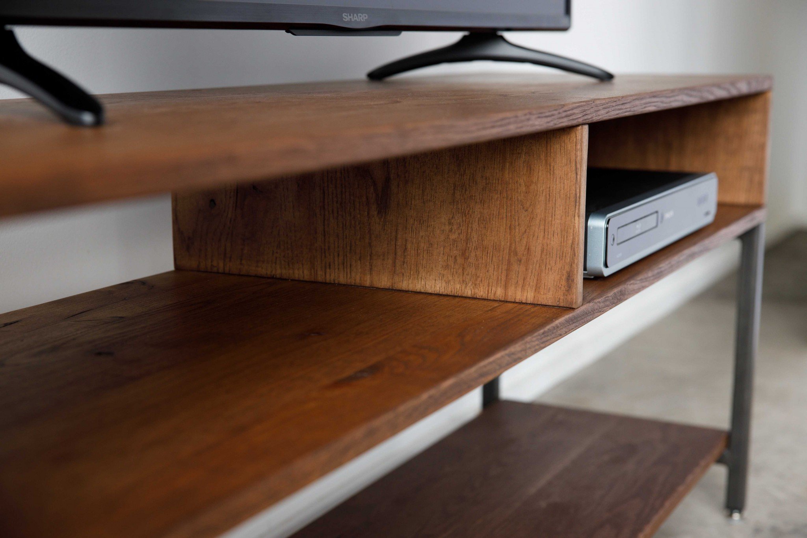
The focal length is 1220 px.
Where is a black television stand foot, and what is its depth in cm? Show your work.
Pixel: (486, 51)
Endpoints: (367, 73), (612, 76)
Size in the image = sqrt((612 - 367)**2 + (76 - 73)**2) = 245 px
Physical size ~ 22.8 cm
Depth = focal length * physical size / size in the image = 1220 * 22.8 / 245 = 113.5 cm
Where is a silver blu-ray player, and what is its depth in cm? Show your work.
Pixel: (642, 215)
Endpoints: (586, 237), (716, 182)
Size in the image = sqrt((716 - 586)**2 + (237 - 182)**2) = 141 px
Physical size ~ 11.9 cm
Depth = focal length * physical size / size in the image = 1220 * 11.9 / 141 = 103.0 cm
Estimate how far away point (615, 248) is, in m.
0.96
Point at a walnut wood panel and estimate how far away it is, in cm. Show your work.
Pixel: (409, 222)
Endpoints: (177, 235), (583, 213)
Size in the image = sqrt((583 - 177)**2 + (235 - 213)**2) = 407 px
Physical size ~ 30.4 cm
Depth = focal length * physical size / size in the image = 1220 * 30.4 / 407 = 91.1 cm
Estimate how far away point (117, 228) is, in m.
1.02
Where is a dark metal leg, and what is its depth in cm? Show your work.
Pixel: (745, 367)
Endpoints: (735, 517), (759, 224)
Size in the image = sqrt((759 - 735)**2 + (517 - 224)**2) = 294 px
Physical size ~ 32.8 cm
Depth = focal length * physical size / size in the image = 1220 * 32.8 / 294 = 136.1 cm
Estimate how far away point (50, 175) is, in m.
0.60
